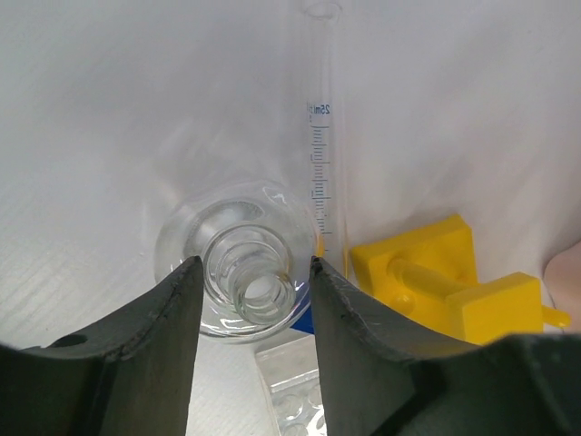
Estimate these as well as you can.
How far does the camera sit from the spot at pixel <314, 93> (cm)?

Looks like 22.2 centimeters.

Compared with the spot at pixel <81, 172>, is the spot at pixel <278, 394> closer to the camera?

No.

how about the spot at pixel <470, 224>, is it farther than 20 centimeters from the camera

Yes.

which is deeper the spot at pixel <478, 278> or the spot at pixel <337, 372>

That's the spot at pixel <478, 278>.

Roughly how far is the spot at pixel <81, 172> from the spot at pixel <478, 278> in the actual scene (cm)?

Roughly 25.7 centimeters in a straight line.

